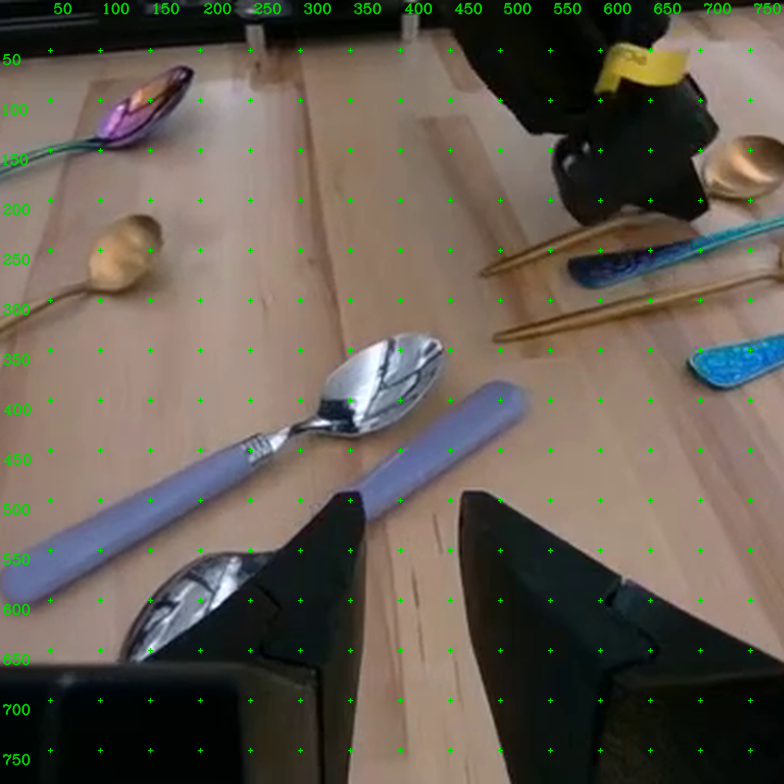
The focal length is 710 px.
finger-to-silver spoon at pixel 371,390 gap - 5.7 in
